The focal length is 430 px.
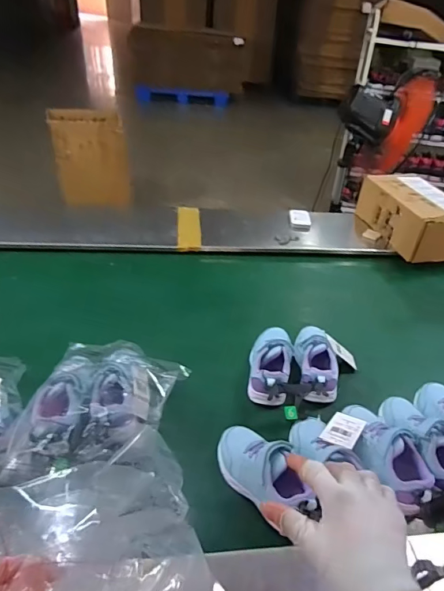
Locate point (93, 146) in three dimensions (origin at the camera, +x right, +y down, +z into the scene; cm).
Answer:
(-67.4, -78.1, 246.1)

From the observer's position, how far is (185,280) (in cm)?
110.3

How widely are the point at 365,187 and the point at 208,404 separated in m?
0.85

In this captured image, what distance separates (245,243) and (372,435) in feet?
2.25

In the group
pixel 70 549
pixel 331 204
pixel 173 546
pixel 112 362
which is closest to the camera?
pixel 70 549

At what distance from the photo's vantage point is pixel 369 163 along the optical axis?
5.561 feet

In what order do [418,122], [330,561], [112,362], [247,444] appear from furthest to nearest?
[418,122], [112,362], [247,444], [330,561]

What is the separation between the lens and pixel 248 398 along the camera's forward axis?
0.72m

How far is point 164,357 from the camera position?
1104 millimetres

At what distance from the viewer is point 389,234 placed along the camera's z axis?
1.17 meters

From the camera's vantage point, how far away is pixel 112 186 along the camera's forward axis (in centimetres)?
248.3

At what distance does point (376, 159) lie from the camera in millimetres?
1700

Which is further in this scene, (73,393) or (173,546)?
(73,393)

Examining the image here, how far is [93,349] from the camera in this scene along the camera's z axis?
0.81 metres

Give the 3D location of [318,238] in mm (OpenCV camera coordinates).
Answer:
(267, -152, 1188)

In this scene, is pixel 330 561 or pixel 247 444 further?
pixel 247 444

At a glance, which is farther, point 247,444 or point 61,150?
point 61,150

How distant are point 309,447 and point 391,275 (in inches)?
26.33

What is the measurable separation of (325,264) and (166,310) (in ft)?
1.42

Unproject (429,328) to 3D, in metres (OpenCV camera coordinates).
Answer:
(0.525, 0.084, 1.049)

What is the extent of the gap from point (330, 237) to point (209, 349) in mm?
457

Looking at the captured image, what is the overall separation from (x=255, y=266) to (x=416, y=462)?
26.67 inches

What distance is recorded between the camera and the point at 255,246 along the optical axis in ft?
3.77
